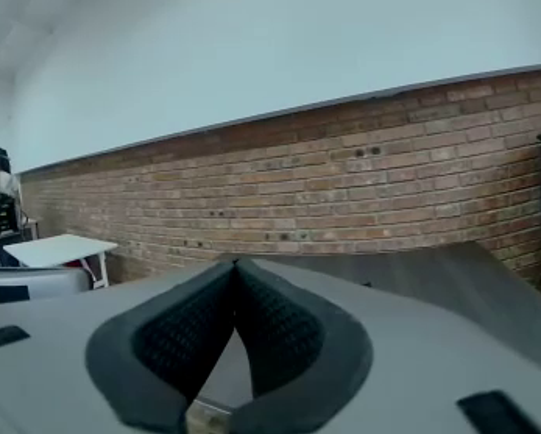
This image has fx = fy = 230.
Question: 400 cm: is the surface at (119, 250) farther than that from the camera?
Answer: No

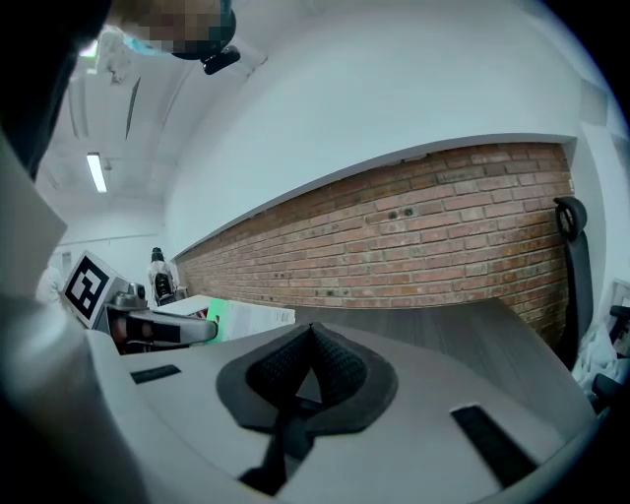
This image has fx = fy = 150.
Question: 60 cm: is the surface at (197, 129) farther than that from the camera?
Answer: Yes

